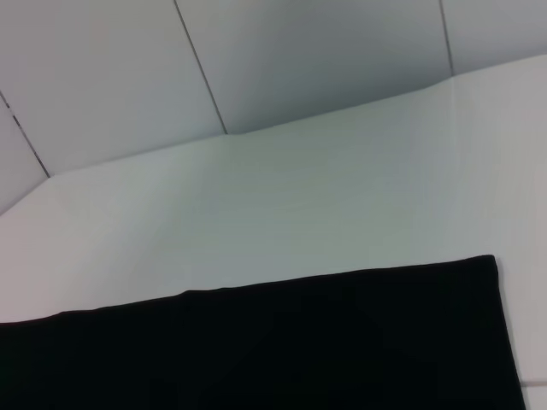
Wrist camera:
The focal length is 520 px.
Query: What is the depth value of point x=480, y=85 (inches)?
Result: I'd say 28.6 inches.
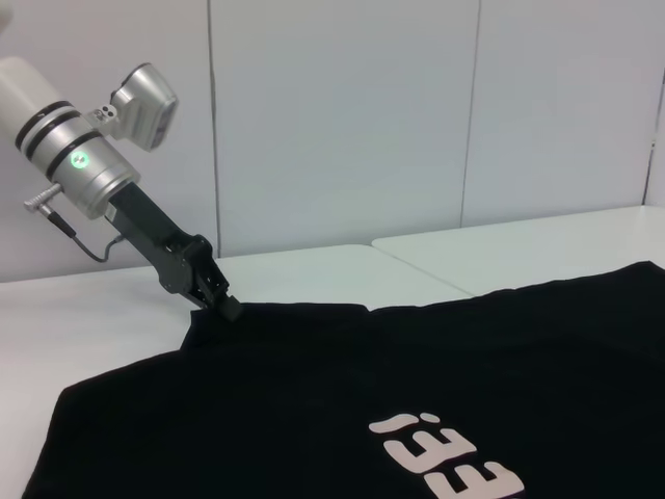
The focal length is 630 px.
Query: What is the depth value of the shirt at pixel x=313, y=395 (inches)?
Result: I'd say 18.1 inches.
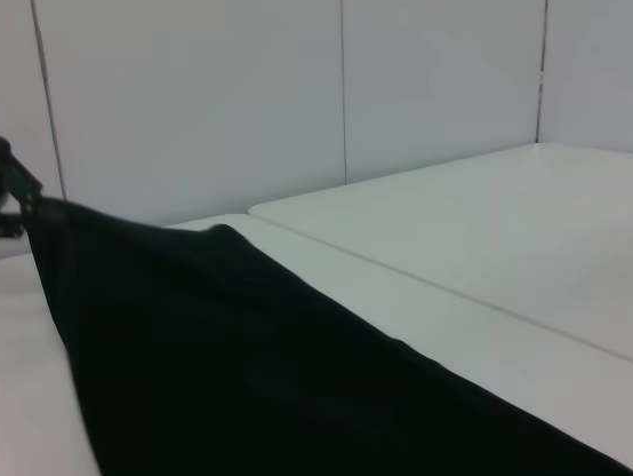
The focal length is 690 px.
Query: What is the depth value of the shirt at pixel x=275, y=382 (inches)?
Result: I'd say 17.4 inches.
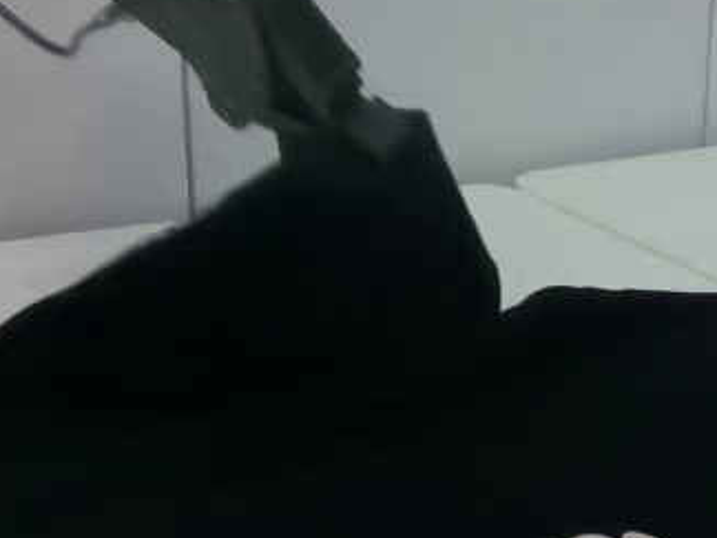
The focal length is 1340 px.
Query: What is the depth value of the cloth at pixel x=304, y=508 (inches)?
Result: I'd say 18.3 inches.
